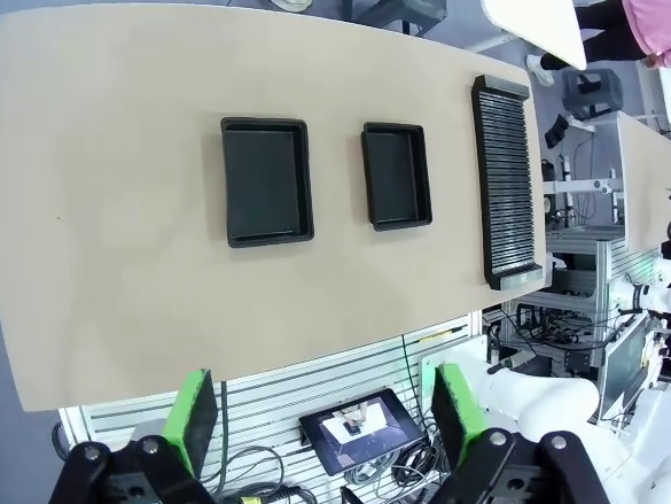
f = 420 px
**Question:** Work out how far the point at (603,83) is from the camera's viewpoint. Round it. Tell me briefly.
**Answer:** Somewhere near 242 cm.

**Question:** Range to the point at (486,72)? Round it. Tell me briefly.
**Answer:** About 88 cm.

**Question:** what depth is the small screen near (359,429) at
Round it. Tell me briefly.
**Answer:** Estimated at 84 cm.

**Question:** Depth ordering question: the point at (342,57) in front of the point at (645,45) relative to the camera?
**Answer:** yes

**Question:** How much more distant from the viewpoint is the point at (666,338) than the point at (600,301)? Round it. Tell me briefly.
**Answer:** 44 cm.

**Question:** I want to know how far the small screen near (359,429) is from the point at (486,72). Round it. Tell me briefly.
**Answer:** roughly 87 cm

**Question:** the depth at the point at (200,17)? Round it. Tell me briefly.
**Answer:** Approximately 55 cm.

